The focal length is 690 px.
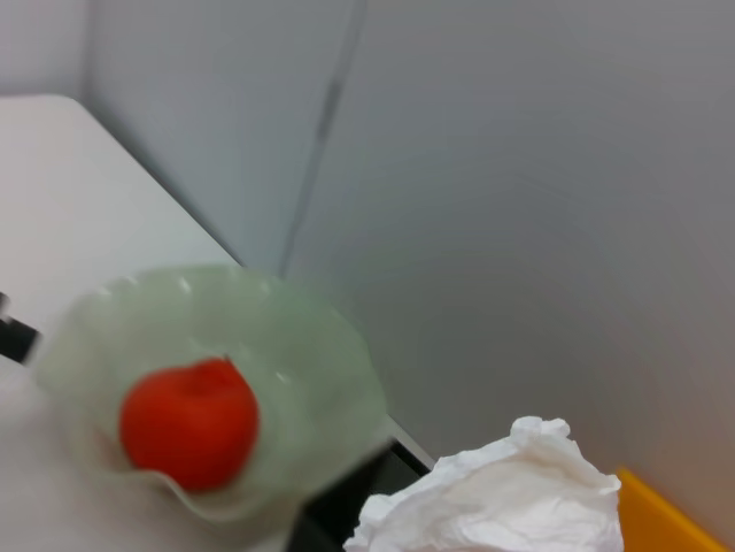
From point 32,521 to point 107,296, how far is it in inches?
5.92

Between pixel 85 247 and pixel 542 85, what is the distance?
40.8 cm

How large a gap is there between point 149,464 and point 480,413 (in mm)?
211

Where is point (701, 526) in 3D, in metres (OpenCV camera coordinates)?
(0.174, 0.133, 0.375)

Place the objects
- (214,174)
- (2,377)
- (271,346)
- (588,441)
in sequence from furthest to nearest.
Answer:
1. (214,174)
2. (271,346)
3. (2,377)
4. (588,441)

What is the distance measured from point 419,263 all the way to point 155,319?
0.639 feet

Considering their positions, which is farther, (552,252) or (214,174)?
(214,174)

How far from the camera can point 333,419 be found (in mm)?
494

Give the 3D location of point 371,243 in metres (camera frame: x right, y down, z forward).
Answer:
(-0.003, -0.025, 0.506)

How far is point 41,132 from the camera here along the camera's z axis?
0.714 metres

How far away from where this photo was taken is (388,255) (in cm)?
49.6

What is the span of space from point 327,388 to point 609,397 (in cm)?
20.6

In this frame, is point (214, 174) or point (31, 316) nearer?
point (31, 316)

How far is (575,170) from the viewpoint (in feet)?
1.229

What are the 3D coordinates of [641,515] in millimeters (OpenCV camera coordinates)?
(149, 133, 393)

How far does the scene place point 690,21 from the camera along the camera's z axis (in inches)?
12.49

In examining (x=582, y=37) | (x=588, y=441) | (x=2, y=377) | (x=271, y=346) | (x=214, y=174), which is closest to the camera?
(x=582, y=37)

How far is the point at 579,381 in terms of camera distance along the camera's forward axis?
0.403 meters

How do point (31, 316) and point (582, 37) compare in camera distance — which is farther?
point (31, 316)

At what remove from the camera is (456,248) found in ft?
1.469

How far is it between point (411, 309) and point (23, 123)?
0.480 meters

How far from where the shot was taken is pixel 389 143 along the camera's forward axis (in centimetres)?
47.1

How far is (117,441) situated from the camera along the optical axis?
435mm
